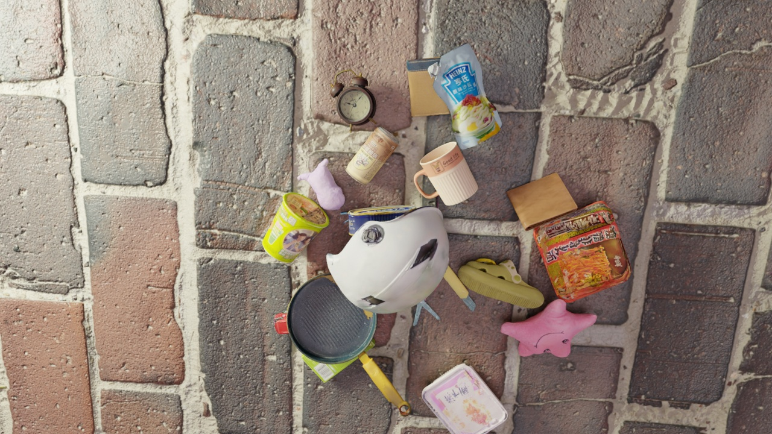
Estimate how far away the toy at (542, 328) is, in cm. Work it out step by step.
Opposite edges: (518, 352), (596, 316)
Physical size ≈ 18.9 cm
Size in pixels = sqrt((596 - 518)^2 + (352 - 316)^2) = 86 px
Focal length ≈ 550 px
Distance = focal length * physical size / size in pixels = 550 * 18.9 / 86 = 120.9 cm
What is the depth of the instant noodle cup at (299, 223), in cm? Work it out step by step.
Opposite edges: (310, 198), (281, 261)
Physical size ≈ 14.8 cm
Size in pixels = sqrt((310 - 281)^2 + (261 - 198)^2) = 69 px
Distance = focal length * physical size / size in pixels = 550 * 14.8 / 69 = 118.0 cm
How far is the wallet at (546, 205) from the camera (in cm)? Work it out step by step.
Opposite edges: (515, 211), (567, 189)
Physical size ≈ 11.8 cm
Size in pixels = sqrt((567 - 515)^2 + (211 - 189)^2) = 56 px
Distance = focal length * physical size / size in pixels = 550 * 11.8 / 56 = 115.9 cm
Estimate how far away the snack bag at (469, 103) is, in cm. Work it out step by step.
Opposite edges: (447, 53), (484, 141)
Physical size ≈ 19.2 cm
Size in pixels = sqrt((484 - 447)^2 + (141 - 53)^2) = 95 px
Distance = focal length * physical size / size in pixels = 550 * 19.2 / 95 = 111.2 cm
